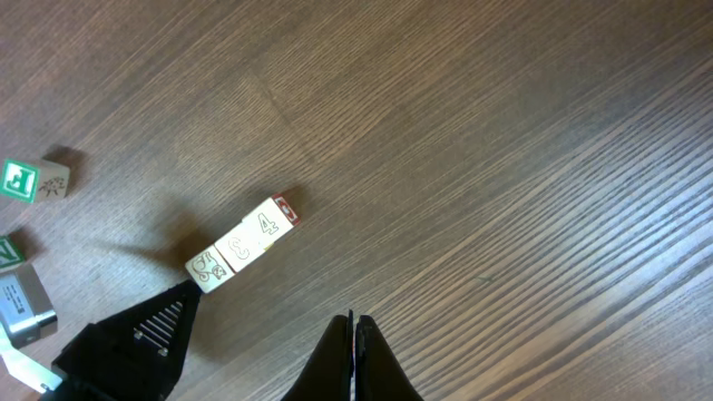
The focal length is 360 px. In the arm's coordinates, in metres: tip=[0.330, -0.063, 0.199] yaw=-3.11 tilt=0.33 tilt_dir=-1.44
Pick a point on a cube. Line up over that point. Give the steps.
Cube: at (36, 179)
Going straight down, the gripper lands at: (362, 216)
Offset right in the image ≈ -0.261 m
Offset up in the image ≈ 0.030 m
Image right, in the arm's axes = (cos(yaw), sin(yaw)) = (cos(-3.11), sin(-3.11)) = (-1.000, -0.032)
Image up, in the arm's axes = (-sin(yaw), cos(yaw)) = (0.032, -1.000)
Move = offset right · image right + offset up · image up = -0.261 · (-1.000, -0.032) + 0.030 · (0.032, -1.000) = (0.262, -0.022) m
Target = tip + move = (0.330, -0.063) + (0.262, -0.022) = (0.592, -0.085) m
Length of the move = √(0.262² + (-0.022)²) = 0.263 m
Lined up before moving (within 0.02 m)? 0.263 ≥ 0.02, so no
